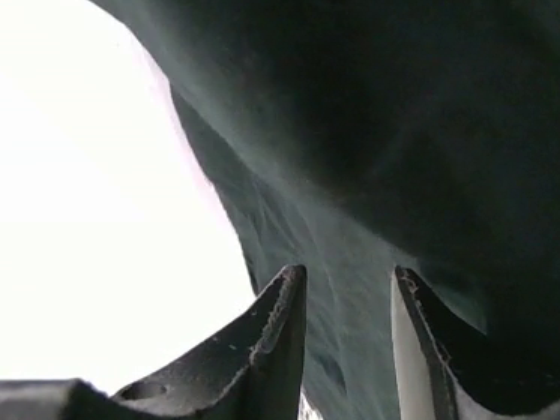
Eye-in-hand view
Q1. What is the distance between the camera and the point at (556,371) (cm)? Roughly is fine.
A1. 11 cm

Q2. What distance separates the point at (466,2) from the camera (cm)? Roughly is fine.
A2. 9 cm

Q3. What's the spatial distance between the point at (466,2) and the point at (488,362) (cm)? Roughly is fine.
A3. 5 cm

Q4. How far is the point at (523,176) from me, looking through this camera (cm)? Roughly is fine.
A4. 9 cm

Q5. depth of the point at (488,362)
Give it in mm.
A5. 84 mm

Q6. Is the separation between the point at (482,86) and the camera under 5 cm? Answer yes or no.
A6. no

